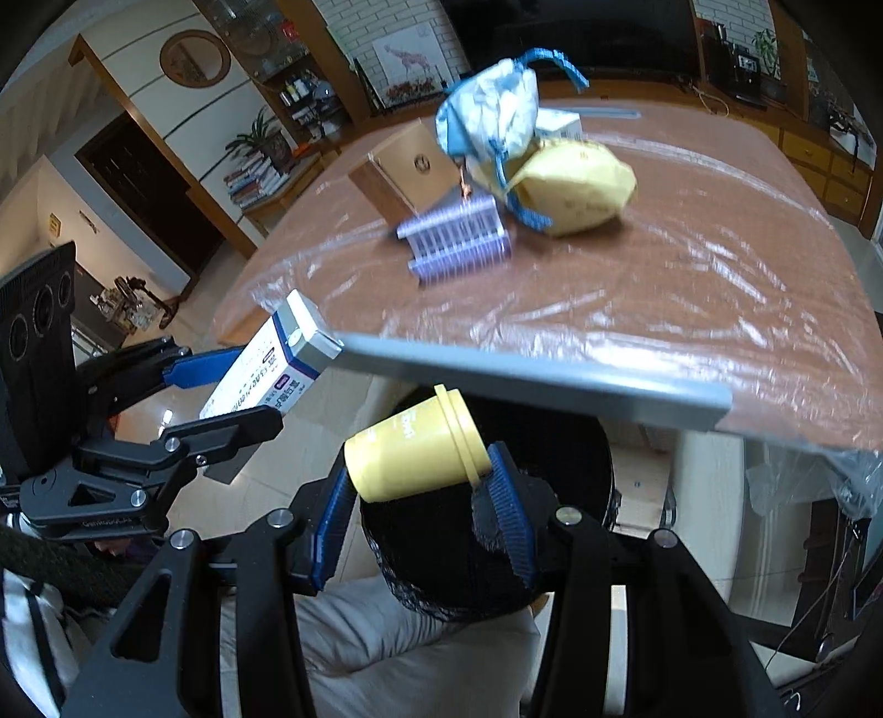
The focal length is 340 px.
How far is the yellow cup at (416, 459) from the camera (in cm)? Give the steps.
Physical size ≈ 2.8 cm
Edge pixels: (394, 414), (431, 490)
Size in pixels = √((431 − 394)² + (490 − 414)²) = 85 px
Distance = focal length × physical size / size in pixels = 340 × 2.8 / 85 = 11.2 cm
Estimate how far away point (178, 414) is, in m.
1.712
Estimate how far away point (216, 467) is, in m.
0.138
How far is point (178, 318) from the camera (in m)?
2.499
